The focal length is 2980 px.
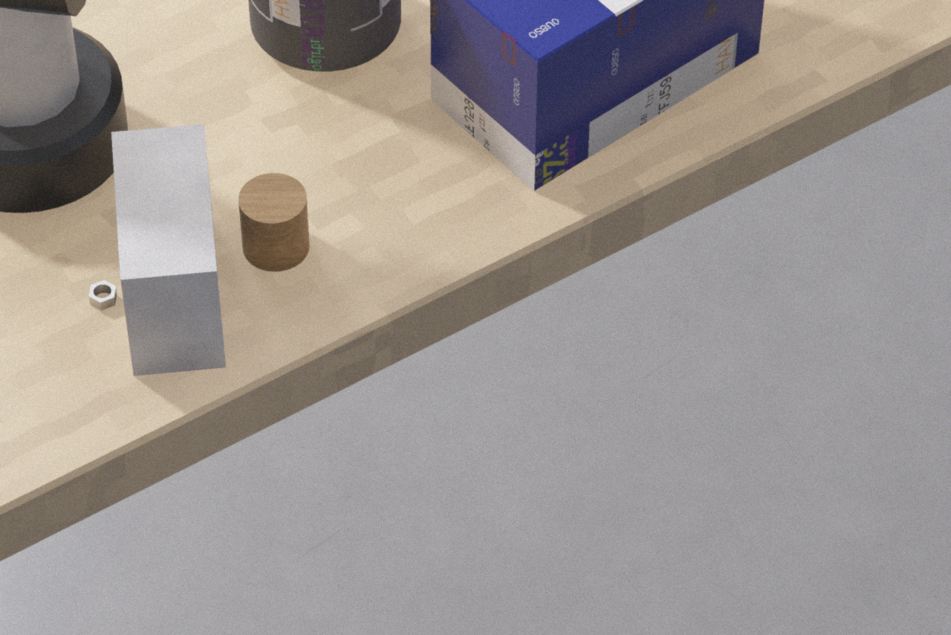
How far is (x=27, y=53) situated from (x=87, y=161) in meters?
0.055

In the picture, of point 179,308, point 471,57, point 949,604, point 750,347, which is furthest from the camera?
point 750,347

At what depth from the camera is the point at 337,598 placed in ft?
6.564

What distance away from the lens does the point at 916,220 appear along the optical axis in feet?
7.289

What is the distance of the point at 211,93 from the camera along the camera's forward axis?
1.205m

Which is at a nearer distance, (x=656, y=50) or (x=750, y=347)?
(x=656, y=50)

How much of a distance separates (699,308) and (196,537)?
408 mm

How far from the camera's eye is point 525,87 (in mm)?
1133

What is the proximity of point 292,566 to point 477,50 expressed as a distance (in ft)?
3.014

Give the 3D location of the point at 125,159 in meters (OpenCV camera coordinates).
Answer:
(-0.130, -0.059, 1.106)

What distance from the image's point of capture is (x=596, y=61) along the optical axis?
44.94 inches

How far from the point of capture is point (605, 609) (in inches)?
78.58

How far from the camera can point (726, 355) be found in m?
2.138

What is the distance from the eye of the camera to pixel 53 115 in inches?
45.16

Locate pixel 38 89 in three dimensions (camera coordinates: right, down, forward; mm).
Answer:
(-166, -86, 1133)

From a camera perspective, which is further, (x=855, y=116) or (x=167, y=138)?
(x=855, y=116)

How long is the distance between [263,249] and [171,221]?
0.057 m
